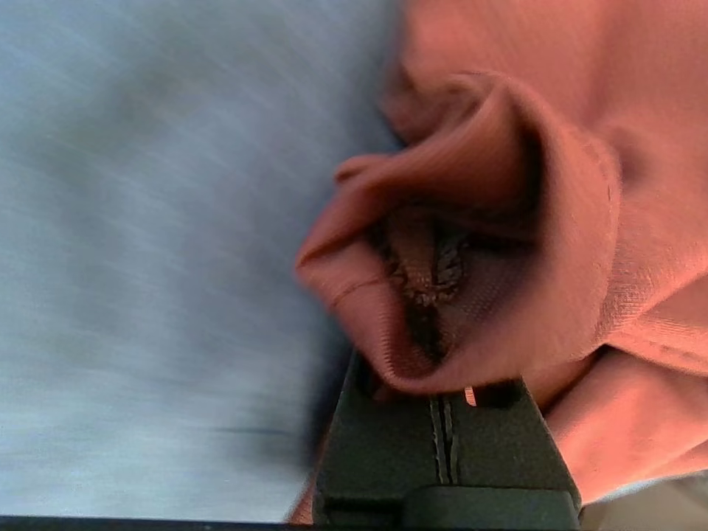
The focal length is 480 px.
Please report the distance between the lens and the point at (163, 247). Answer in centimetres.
approx. 12 centimetres
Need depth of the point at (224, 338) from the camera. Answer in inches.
approx. 6 inches
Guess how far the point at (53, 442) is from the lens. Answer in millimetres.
approx. 133 millimetres
